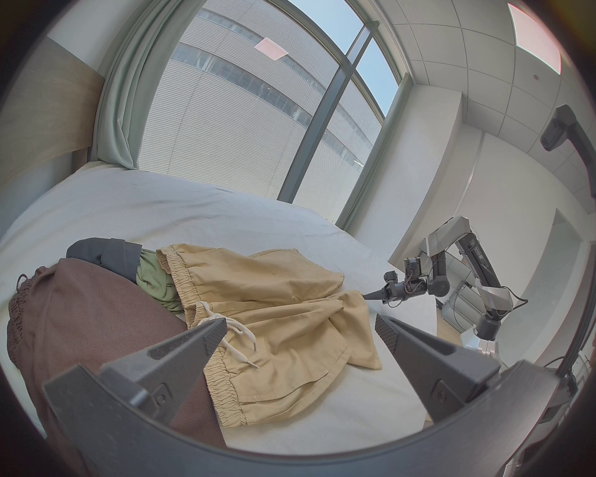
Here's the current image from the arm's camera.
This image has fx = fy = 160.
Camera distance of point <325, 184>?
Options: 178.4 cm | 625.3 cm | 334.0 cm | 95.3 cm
178.4 cm
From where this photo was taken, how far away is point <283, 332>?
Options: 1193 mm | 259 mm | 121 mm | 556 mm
259 mm
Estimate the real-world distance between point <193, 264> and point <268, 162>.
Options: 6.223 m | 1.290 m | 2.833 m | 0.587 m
1.290 m
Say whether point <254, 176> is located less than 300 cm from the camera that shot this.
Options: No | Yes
Yes
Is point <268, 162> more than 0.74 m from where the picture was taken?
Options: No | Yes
Yes
